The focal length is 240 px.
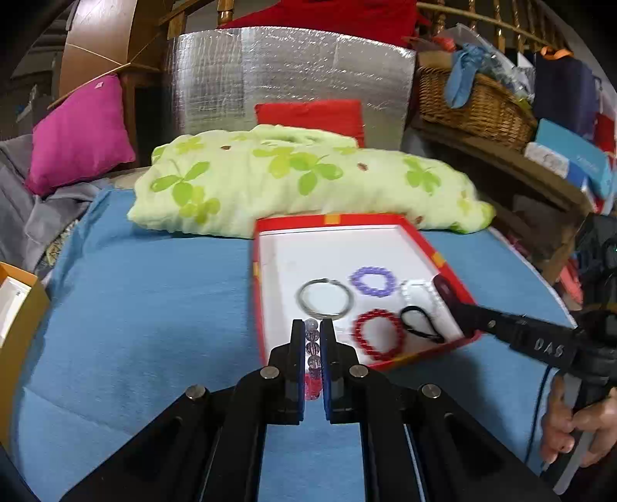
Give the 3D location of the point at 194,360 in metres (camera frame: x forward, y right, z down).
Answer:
(0.207, -0.115, 0.097)

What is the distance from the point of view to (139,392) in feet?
0.540

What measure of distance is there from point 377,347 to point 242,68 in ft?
3.225

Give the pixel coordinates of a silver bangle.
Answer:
(325, 299)

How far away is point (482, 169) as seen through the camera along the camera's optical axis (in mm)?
781

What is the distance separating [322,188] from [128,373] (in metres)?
0.372

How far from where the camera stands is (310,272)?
12.57 inches

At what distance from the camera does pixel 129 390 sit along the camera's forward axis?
16.3 centimetres

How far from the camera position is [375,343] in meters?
0.234

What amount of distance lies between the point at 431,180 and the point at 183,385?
519 mm

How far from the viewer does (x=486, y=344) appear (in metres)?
0.233

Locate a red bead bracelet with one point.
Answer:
(378, 334)

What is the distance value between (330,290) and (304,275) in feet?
0.143

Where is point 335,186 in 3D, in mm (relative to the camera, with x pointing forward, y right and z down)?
(367, 45, -127)

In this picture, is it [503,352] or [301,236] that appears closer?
[503,352]

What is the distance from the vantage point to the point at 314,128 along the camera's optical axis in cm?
76.8

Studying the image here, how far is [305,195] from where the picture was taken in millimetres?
369

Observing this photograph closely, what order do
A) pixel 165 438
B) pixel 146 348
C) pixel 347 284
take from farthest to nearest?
pixel 347 284 → pixel 146 348 → pixel 165 438

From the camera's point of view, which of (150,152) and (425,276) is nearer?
(425,276)
